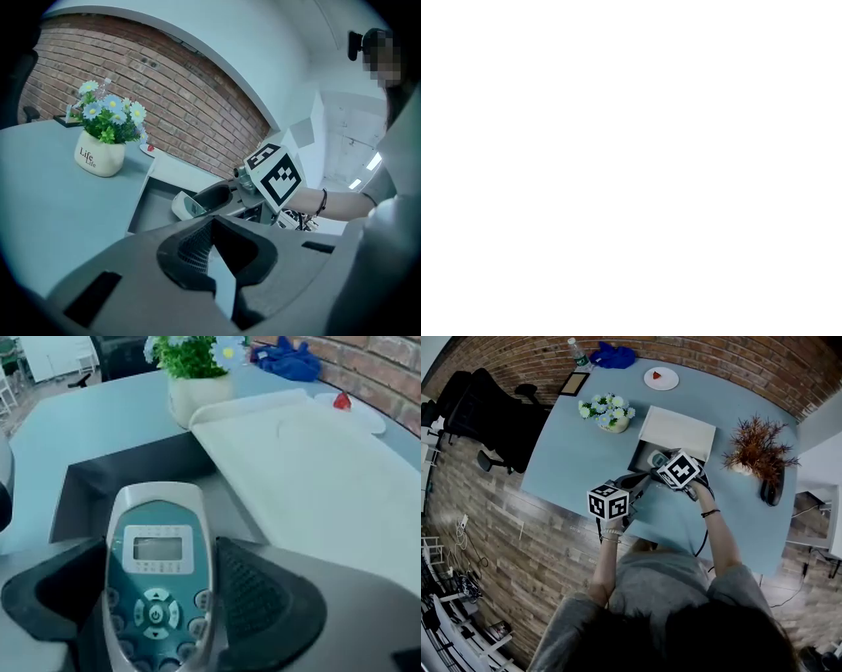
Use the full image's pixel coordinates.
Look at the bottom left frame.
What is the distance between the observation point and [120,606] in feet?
0.26

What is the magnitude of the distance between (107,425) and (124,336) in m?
1.11

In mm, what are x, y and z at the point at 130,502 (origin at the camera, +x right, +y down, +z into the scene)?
(-43, 1, 95)

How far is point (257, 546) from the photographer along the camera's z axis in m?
0.09

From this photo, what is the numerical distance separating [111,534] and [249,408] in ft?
0.49

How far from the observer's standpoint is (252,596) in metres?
0.07

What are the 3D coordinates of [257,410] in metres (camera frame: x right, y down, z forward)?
(0.048, -0.083, 0.159)

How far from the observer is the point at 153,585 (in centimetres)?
8.5

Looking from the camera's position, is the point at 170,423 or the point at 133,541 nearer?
the point at 133,541

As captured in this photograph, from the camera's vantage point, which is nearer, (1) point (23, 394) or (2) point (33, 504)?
(2) point (33, 504)

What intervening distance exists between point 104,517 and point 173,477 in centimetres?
7.9

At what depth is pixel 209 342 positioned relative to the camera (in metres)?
0.16

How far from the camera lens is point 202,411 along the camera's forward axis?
0.14m

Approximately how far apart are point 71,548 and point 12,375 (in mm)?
4791

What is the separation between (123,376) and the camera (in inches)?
37.94

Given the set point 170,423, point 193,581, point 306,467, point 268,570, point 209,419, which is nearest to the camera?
point 268,570

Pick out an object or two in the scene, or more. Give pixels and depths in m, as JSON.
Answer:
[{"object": "remote control", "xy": [154, 591], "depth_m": 0.084}]

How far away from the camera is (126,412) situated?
0.29m
